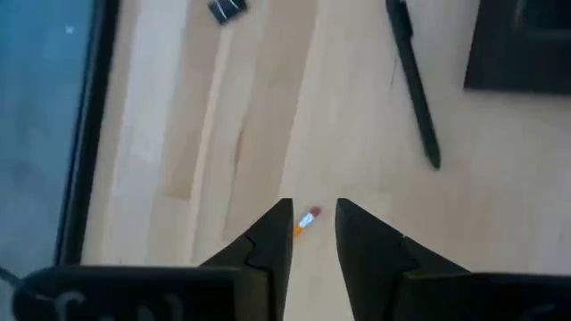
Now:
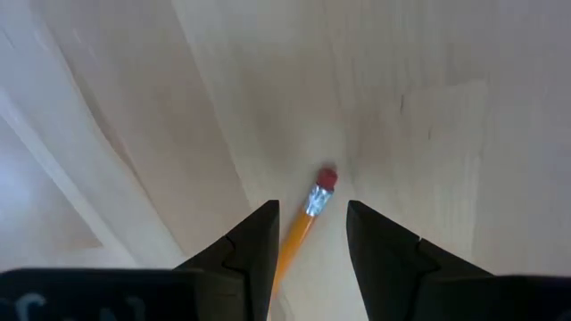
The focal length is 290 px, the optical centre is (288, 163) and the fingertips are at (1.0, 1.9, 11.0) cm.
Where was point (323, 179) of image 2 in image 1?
[313, 210]
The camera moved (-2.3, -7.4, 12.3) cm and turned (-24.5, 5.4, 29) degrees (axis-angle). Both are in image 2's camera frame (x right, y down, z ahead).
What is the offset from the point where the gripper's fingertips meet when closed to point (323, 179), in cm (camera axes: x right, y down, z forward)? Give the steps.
In image 1: (313, 210)
Lens distortion: small
Corrected for the turn = (313, 210) rotated by (24.5, -5.4, -29) degrees = (275, 77)
Disparity in y = 77 - 179 = -102 px
Pixels from centre = 77 - 163 = -86 px
Depth = (focal length × move down - pixels from centre × move ahead) / disparity = (290 × (-7.4) - (-86) × 12.3) / (-102) = (-2146 - (-1057.8)) / (-102) = -1088.2 / (-102) = 10.7 cm
Right of the camera = (x - centre x) × depth / focal length = (323 - 288) × 10.7 / 290 = 1.3 cm
Down from the camera = (y - centre y) × depth / focal length = (179 - 163) × 10.7 / 290 = 0.6 cm
From the fingertips = (right, down, depth) - fingertips = (1.3, 0.6, 10.7) - (1.0, 1.9, 11.0) = (0.3, -1.3, -0.3) cm
Is that point where the fingertips would close? maybe
